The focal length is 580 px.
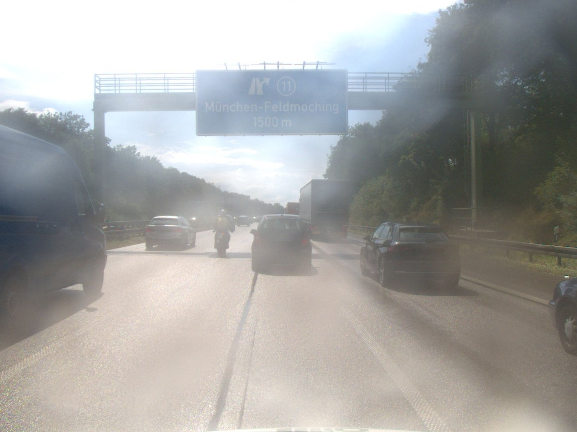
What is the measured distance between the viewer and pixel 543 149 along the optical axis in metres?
32.9

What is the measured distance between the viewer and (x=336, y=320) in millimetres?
8728

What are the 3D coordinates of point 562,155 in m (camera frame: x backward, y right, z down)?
(-31.48, 14.84, -3.14)

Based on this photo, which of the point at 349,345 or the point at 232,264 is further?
the point at 232,264

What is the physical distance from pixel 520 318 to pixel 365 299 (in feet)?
10.1

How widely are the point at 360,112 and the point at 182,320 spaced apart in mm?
23802

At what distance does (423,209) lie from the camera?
52274mm

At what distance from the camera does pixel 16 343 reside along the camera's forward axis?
7.14 metres

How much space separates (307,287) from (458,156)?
3002 centimetres

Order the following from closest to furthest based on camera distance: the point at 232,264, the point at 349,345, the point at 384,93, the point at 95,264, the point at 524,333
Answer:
the point at 349,345 → the point at 524,333 → the point at 95,264 → the point at 232,264 → the point at 384,93

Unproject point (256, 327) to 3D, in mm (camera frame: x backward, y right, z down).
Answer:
(-8067, -440, 1475)

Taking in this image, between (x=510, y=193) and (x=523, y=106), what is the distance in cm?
860

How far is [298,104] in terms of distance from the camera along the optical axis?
30.7m

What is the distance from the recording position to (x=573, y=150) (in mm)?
28656

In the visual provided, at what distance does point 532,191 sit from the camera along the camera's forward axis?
30396 millimetres

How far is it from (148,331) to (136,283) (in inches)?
212

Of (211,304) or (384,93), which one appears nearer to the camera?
(211,304)

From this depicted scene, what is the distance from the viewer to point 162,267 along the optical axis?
17.6m

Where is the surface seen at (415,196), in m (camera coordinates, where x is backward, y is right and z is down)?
(-58.68, 12.80, -1.91)

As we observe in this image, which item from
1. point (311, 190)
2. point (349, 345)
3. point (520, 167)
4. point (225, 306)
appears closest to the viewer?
point (349, 345)

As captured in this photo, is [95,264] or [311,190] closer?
[95,264]

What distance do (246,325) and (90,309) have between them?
2.90 meters

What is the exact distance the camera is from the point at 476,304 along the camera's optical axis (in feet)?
34.6
